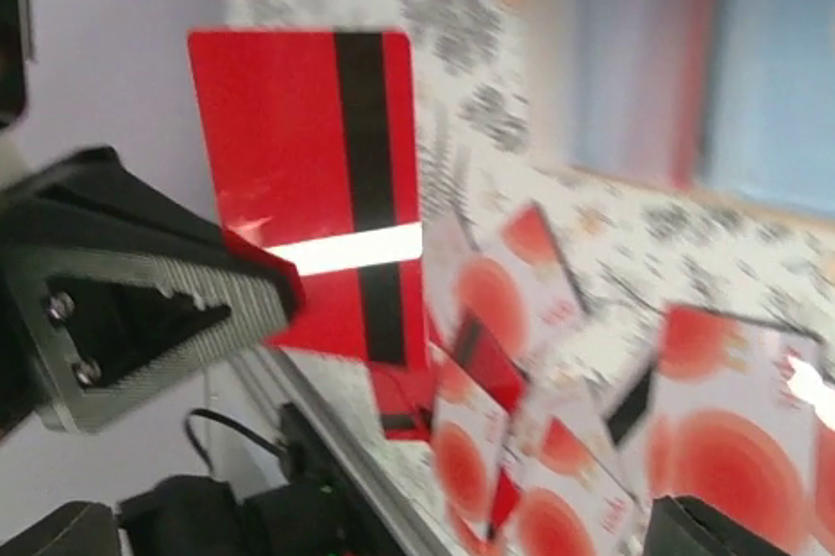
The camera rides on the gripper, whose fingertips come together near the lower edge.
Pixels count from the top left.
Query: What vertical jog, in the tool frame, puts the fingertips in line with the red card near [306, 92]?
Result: Up 3.5 cm.
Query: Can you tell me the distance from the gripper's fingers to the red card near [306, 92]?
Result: About 10.1 cm.
